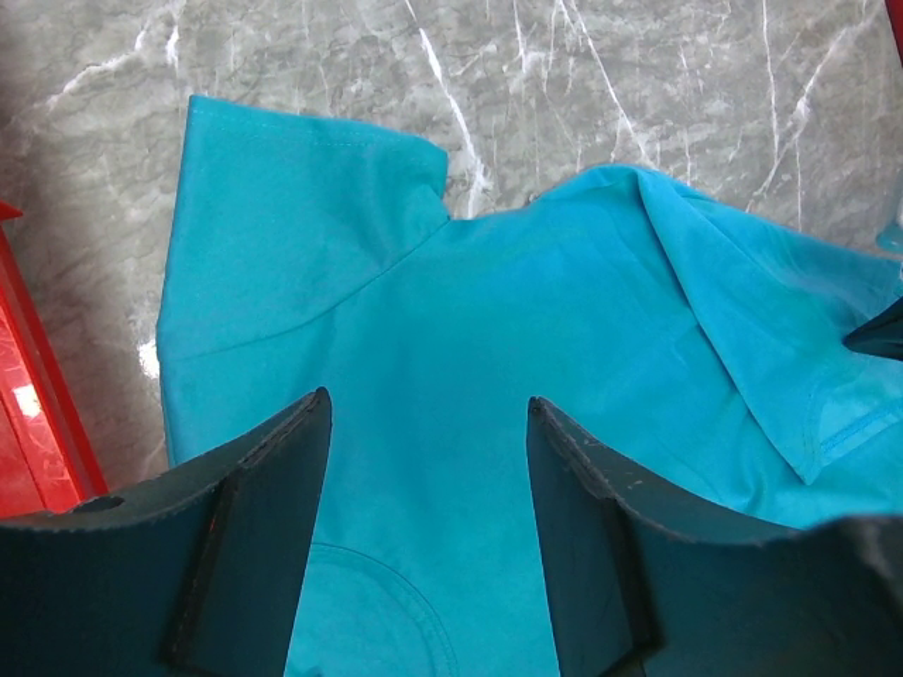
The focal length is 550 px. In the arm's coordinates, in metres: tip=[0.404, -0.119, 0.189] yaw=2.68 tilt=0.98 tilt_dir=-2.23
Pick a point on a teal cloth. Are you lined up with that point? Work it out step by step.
Teal cloth: pixel (679, 320)
Going straight down, the gripper lands at: (359, 392)
Gap right in the image ≈ 0.212 m
Gap up in the image ≈ 0.048 m
Image right, in the arm's axes = (cos(yaw), sin(yaw)) = (cos(2.68), sin(2.68)) = (-0.895, 0.445)
Image up, in the arm's axes = (-sin(yaw), cos(yaw)) = (-0.445, -0.895)
Move = gap right × image right + gap up × image up = 0.212 × (-0.895, 0.445) + 0.048 × (-0.445, -0.895) = (-0.211, 0.051) m
New position = tip + move = (0.404, -0.119) + (-0.211, 0.051) = (0.193, -0.068) m
Distance to move = √((-0.211)² + 0.051²) = 0.217 m
Lined up (within 0.02 m)? 0.217 ≥ 0.02, so no
